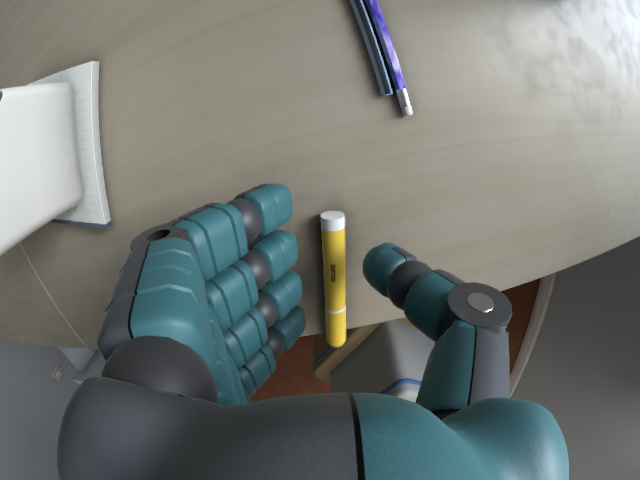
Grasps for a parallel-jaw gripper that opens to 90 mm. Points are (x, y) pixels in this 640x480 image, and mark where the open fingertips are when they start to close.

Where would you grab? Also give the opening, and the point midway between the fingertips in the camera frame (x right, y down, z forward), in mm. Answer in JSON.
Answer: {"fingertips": [[310, 285], [358, 283]], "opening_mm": 38, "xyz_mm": [11, 35, 218]}

